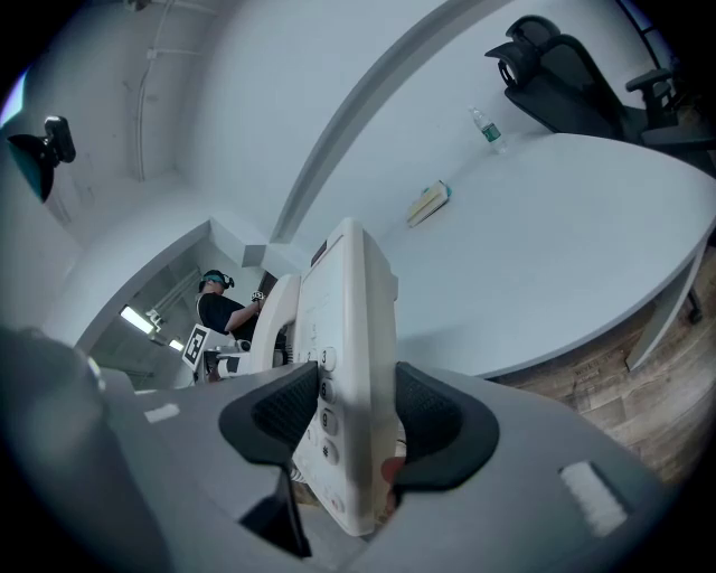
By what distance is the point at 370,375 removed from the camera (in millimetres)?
83

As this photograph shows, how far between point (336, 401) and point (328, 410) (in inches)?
0.45

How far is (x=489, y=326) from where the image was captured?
0.739 feet

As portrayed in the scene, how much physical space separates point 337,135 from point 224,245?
5.135ft

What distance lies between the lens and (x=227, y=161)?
109.0cm

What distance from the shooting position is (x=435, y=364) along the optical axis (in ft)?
0.864

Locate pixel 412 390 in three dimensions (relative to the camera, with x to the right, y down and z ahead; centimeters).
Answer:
(2.7, 5.4, 7.5)

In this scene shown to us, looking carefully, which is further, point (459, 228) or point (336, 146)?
point (336, 146)

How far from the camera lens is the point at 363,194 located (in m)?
1.143

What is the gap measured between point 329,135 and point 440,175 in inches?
30.22

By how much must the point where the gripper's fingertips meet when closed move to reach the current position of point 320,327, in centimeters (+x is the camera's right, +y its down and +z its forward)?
(-1.8, -2.4, 0.0)

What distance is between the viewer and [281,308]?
143mm

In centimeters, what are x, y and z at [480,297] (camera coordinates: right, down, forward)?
(22.5, 2.5, 27.3)

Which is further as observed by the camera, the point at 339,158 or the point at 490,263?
the point at 339,158

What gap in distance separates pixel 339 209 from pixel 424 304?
44.61 inches

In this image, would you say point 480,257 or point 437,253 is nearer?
point 480,257

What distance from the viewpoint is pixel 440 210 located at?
648 millimetres

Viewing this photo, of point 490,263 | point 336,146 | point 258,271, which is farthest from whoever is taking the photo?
point 258,271

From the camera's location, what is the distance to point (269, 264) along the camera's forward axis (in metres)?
1.757

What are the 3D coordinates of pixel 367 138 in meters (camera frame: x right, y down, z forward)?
(0.058, -0.934, 0.894)

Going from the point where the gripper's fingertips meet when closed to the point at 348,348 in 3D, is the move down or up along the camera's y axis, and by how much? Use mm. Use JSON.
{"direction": "up", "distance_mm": 19}

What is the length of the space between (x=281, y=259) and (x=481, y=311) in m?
1.725

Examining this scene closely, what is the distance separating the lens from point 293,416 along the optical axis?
6.7 centimetres

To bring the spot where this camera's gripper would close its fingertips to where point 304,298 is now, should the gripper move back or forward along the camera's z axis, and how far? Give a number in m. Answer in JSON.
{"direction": "forward", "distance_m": 0.026}

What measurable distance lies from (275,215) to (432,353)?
153.0 cm

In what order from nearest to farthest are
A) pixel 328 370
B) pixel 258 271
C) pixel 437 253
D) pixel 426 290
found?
pixel 328 370, pixel 426 290, pixel 437 253, pixel 258 271

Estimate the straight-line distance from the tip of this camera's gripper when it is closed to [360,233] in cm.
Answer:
8.8
